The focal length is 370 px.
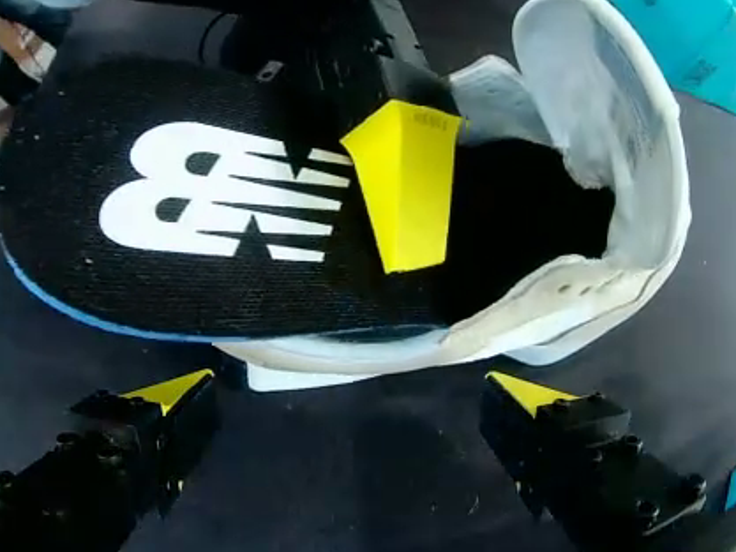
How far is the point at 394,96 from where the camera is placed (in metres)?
0.076

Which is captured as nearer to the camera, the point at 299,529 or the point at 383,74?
the point at 383,74

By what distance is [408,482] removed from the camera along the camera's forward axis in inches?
7.09

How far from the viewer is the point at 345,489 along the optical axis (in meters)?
0.177

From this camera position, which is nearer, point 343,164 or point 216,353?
point 343,164

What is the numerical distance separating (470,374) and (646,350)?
141 mm

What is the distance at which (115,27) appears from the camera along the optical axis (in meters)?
0.234

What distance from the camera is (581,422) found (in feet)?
0.217

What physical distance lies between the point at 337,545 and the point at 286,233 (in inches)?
7.31

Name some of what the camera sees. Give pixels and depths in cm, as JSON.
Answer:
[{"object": "insole", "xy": [203, 207], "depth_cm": 6.6}]

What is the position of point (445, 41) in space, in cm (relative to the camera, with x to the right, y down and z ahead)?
(6.4, -18.4, 24.8)

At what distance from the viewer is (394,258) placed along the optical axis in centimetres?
8.6

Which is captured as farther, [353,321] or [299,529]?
[299,529]

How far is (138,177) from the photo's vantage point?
58 mm

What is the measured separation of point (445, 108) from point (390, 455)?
17.0 centimetres

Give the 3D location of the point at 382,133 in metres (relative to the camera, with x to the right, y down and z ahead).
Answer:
(0.003, -0.032, 0.080)

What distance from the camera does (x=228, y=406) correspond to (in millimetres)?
181

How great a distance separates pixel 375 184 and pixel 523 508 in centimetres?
21.1
